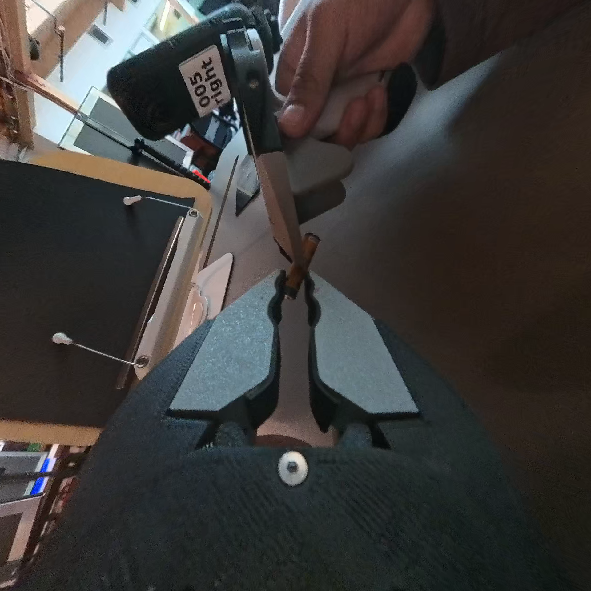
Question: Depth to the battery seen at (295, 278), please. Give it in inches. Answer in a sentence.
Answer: The camera sees the battery seen at (295, 278) at a depth of 5.8 inches.

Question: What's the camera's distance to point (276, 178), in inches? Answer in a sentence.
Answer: Seen from the camera, point (276, 178) lies at a depth of 5.4 inches.

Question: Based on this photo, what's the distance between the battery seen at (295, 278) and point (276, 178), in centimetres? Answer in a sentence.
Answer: The 3D distance between the battery seen at (295, 278) and point (276, 178) comes to 5.6 centimetres.

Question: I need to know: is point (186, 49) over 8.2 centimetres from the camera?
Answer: yes

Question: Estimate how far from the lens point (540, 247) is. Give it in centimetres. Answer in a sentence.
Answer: Seen from the camera, point (540, 247) lies at a depth of 12.1 centimetres.

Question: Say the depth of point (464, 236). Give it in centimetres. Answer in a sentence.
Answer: Point (464, 236) sits 15.0 centimetres from the camera.

